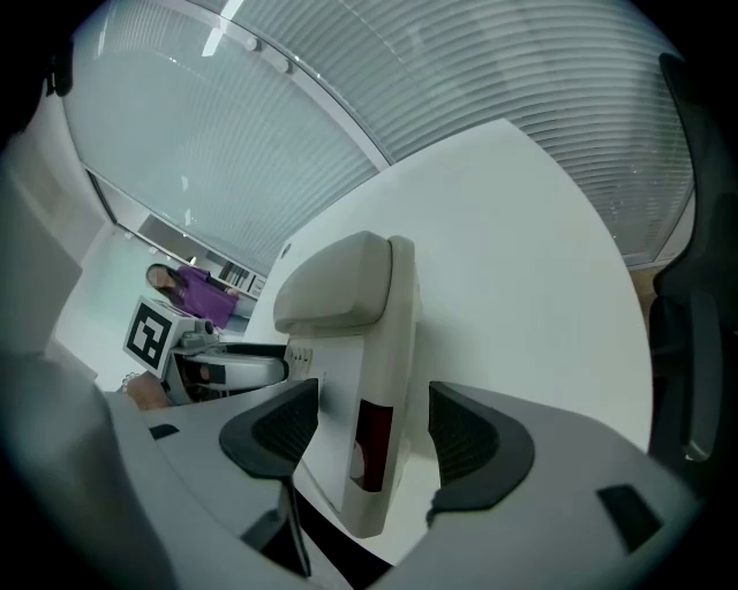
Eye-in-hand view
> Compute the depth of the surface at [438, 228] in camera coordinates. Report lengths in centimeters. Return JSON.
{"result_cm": 18.2}
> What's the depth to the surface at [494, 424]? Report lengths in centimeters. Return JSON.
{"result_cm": 4.8}
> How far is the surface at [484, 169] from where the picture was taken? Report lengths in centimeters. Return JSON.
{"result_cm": 16.6}
